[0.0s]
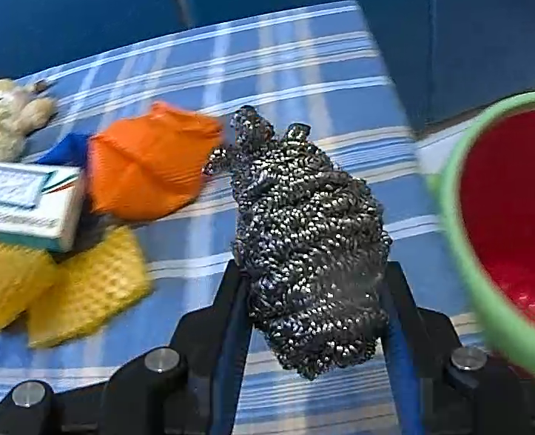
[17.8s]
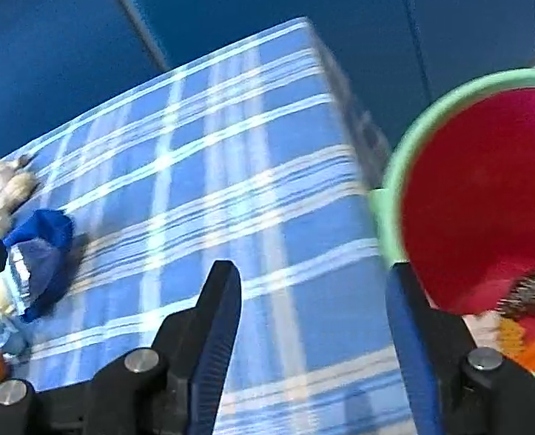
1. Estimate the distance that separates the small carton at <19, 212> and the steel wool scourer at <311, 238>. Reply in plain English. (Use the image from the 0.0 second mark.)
The segment joining the small carton at <19, 212> and the steel wool scourer at <311, 238> has a length of 21.4 cm.
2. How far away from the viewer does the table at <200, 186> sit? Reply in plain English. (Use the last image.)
The camera sees the table at <200, 186> at a depth of 33.9 cm.
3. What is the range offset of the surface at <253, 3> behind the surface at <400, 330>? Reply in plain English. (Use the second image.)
The depth of the surface at <253, 3> exceeds that of the surface at <400, 330> by 59.0 cm.
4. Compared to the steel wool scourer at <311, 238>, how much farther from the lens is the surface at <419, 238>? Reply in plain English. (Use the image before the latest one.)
Behind the steel wool scourer at <311, 238>, at a greater camera distance, sits the surface at <419, 238>, by 13.7 cm.
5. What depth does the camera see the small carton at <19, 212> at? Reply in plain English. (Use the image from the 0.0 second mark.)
Looking through the camera, the small carton at <19, 212> is about 25.0 cm away.
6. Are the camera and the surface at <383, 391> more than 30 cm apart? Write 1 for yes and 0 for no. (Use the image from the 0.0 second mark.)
0
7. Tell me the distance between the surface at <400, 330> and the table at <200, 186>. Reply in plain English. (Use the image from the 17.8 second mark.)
The direct distance between the surface at <400, 330> and the table at <200, 186> works out to 25.7 cm.
